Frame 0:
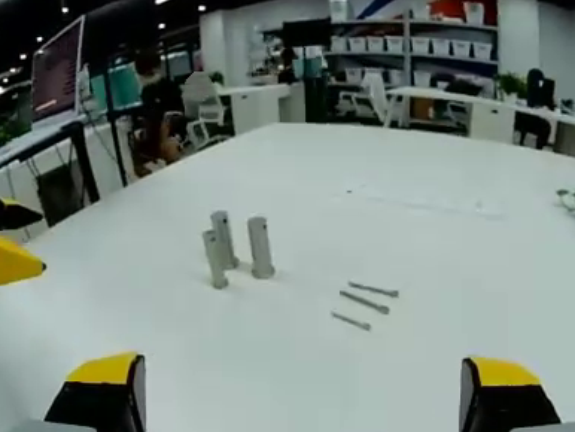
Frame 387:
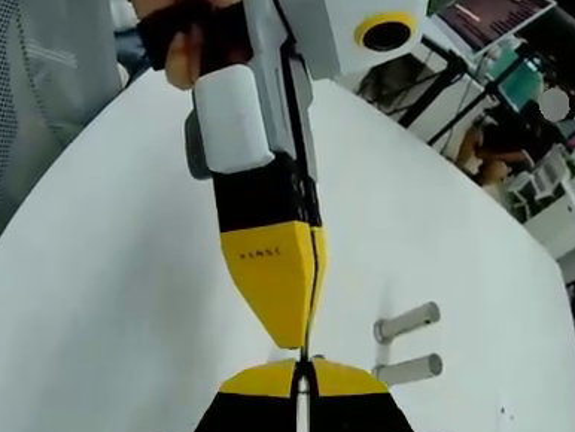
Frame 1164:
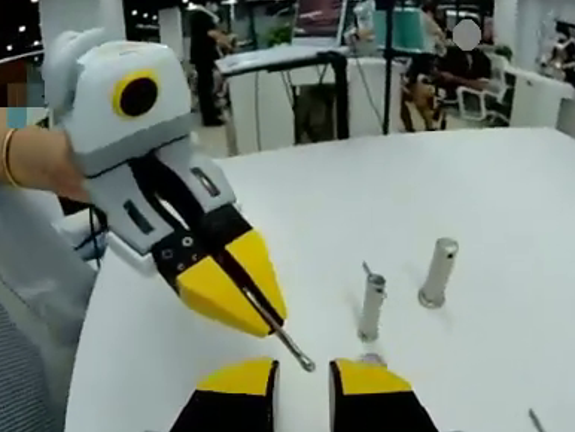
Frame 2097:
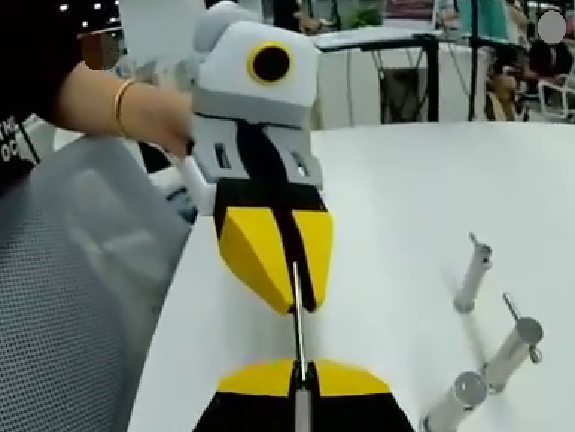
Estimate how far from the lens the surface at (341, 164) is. 0.45 metres
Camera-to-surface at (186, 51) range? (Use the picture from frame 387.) 0.13 metres
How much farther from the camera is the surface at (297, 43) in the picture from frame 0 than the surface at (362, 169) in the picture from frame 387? 3.32 metres
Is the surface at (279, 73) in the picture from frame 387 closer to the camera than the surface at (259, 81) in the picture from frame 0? Yes
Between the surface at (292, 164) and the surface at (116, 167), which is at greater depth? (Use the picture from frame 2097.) The surface at (116, 167)
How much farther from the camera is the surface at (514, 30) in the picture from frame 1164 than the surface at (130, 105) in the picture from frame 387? 3.33 metres
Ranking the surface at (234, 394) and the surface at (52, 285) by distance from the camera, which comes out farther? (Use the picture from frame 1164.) The surface at (52, 285)
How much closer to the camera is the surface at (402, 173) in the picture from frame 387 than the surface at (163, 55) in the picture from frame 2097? 3.01 metres
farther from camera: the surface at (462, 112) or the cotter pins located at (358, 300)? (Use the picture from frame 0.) The surface at (462, 112)
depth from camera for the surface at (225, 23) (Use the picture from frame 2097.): 0.17 metres
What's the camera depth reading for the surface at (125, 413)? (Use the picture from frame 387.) 0.15 metres
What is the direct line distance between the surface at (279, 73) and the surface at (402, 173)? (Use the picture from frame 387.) 0.40 metres
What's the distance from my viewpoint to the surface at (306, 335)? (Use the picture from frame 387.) 0.11 metres
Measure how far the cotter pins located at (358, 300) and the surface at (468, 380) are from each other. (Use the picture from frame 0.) 0.18 metres
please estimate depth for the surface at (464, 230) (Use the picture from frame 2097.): 0.30 metres
